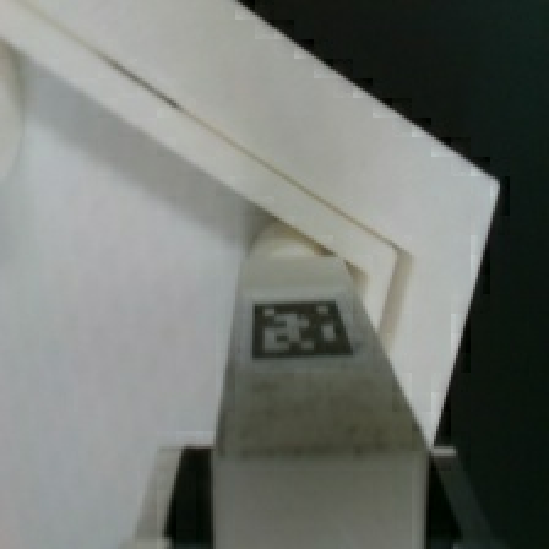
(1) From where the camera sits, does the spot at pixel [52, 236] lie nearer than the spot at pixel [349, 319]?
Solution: no
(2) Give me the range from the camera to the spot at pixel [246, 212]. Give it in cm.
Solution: The camera is 13.9 centimetres from the spot at pixel [246, 212].
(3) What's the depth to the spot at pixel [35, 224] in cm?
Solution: Roughly 13.8 centimetres from the viewpoint.
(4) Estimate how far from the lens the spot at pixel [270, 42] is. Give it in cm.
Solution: It's 10.7 centimetres away.
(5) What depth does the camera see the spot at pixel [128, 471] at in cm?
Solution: 15.3 centimetres or so.
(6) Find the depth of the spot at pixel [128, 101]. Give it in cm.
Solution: 10.8 centimetres or so.
